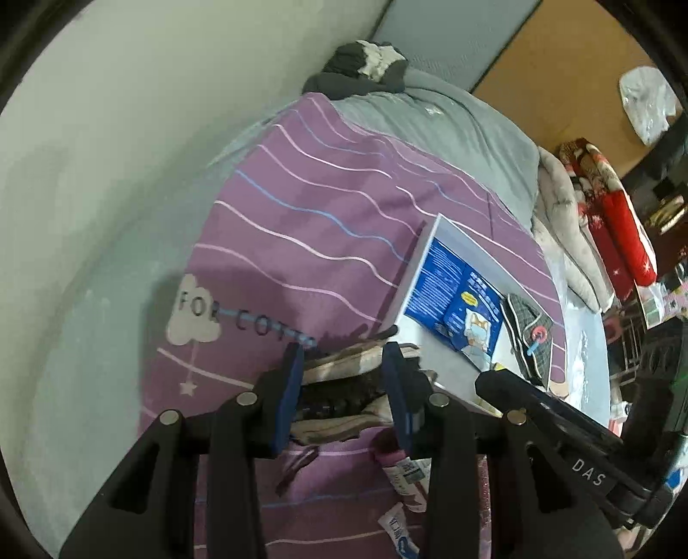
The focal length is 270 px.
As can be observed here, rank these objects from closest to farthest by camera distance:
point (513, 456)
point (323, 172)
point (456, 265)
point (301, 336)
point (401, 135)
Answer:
point (513, 456), point (301, 336), point (323, 172), point (456, 265), point (401, 135)

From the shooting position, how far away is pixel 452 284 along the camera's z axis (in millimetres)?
300

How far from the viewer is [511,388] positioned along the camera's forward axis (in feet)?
0.394

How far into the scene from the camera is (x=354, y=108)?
40.9cm

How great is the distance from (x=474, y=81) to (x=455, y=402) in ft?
3.585

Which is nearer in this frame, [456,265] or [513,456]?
[513,456]

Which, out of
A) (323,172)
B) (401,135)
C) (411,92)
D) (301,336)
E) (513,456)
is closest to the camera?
(513,456)

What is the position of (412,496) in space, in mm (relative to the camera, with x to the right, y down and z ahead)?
(57, 171, 155)

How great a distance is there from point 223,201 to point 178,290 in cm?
8.1

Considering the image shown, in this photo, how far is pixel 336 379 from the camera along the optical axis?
5.61 inches

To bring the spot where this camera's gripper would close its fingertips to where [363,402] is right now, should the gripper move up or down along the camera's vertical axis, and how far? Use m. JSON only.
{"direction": "down", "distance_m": 0.030}

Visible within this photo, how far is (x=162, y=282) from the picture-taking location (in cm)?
17.9

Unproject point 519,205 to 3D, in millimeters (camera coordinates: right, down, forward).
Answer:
(488, -212, 580)

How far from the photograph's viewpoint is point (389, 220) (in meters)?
0.280

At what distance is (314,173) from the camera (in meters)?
0.263

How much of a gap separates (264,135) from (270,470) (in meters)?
0.305

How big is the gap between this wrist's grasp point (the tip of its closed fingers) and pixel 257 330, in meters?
0.068

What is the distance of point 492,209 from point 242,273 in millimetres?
388

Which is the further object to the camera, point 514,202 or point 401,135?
point 514,202

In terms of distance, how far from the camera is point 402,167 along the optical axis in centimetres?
32.4

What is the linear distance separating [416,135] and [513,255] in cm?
28.5

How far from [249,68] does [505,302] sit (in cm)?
52.7

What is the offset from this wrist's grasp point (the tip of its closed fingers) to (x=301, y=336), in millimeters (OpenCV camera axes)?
(-27, 2, 51)

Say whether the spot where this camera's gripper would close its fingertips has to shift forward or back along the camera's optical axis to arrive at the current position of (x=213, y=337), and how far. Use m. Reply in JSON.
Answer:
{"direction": "forward", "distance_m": 0.026}

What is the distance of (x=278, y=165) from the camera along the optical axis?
239mm

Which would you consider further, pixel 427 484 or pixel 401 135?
pixel 401 135

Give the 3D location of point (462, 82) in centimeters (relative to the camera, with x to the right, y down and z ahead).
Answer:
(45.3, -75.1, 69.4)
